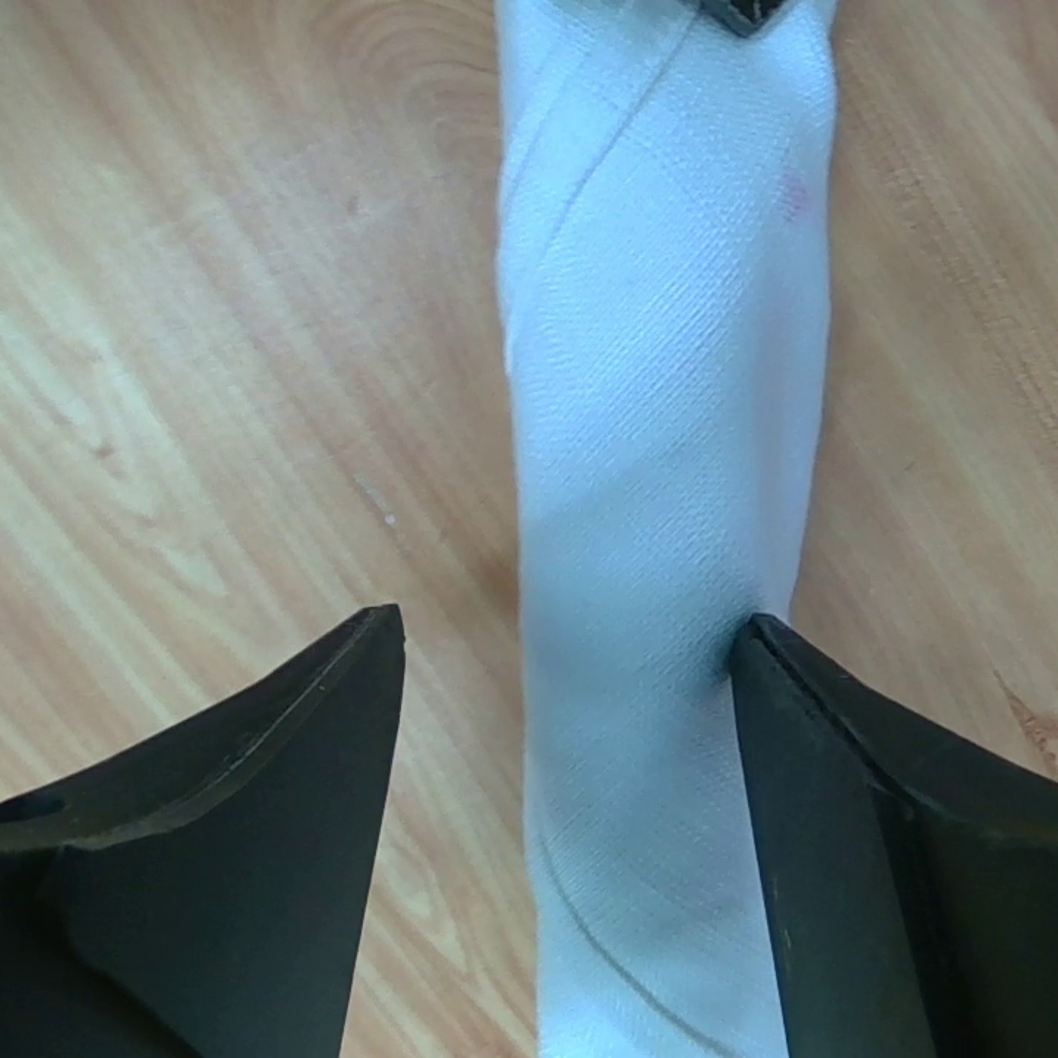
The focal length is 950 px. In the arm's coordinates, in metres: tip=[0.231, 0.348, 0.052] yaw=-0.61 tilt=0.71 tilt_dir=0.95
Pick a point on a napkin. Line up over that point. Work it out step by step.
Napkin: at (664, 397)
Going straight down, the gripper lands at: (562, 633)
Error right in the image ≈ 0.015 m
Error up in the image ≈ 0.038 m
Image right, in the arm's axes = (cos(yaw), sin(yaw)) = (cos(-0.61), sin(-0.61)) = (0.820, -0.573)
Image up, in the arm's axes = (-sin(yaw), cos(yaw)) = (0.573, 0.820)
Move = error right × image right + error up × image up = 0.015 × (0.820, -0.573) + 0.038 × (0.573, 0.820) = (0.034, 0.023) m
Target = tip + move = (0.231, 0.348) + (0.034, 0.023) = (0.265, 0.371) m
Length of the move = √(0.034² + 0.023²) = 0.041 m
Already lined up (within 0.02 m)? 0.041 ≥ 0.02, so no
